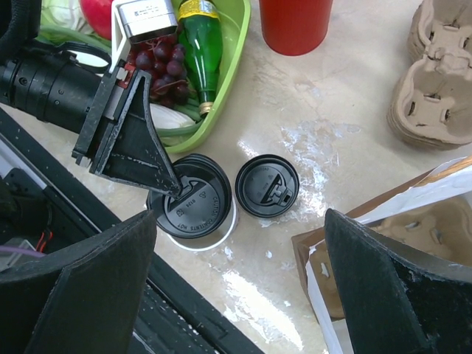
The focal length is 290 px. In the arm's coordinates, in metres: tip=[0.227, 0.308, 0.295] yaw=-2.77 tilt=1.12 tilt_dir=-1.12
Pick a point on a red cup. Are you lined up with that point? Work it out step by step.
Red cup: at (293, 23)
Spot straight below the gripper: (271, 240)
Error right in the image ≈ 0.042 m
Error up in the image ≈ 0.289 m
Image right, in the arm's axes = (cos(yaw), sin(yaw)) = (cos(-2.77), sin(-2.77)) = (-0.932, -0.363)
Image up, in the arm's axes = (-sin(yaw), cos(yaw)) = (0.363, -0.932)
Move = error right × image right + error up × image up = 0.042 × (-0.932, -0.363) + 0.289 × (0.363, -0.932) = (0.066, -0.285) m
Goal = tip + move = (0.227, 0.308) + (0.066, -0.285) = (0.293, 0.023) m
Length of the move = √(0.066² + (-0.285)²) = 0.293 m
Lined up (within 0.02 m)? 0.293 ≥ 0.02, so no
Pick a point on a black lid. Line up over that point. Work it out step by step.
Black lid: at (190, 215)
Spot straight below the gripper: (271, 240)
Error right in the image ≈ -0.076 m
Error up in the image ≈ 0.020 m
Image right, in the arm's axes = (cos(yaw), sin(yaw)) = (cos(-2.77), sin(-2.77)) = (-0.932, -0.363)
Image up, in the arm's axes = (-sin(yaw), cos(yaw)) = (0.363, -0.932)
Move = error right × image right + error up × image up = -0.076 × (-0.932, -0.363) + 0.020 × (0.363, -0.932) = (0.078, 0.009) m
Goal = tip + move = (0.227, 0.308) + (0.078, 0.009) = (0.305, 0.317) m
Length of the move = √(0.078² + 0.009²) = 0.079 m
Already lined up (within 0.02 m)? 0.079 ≥ 0.02, so no
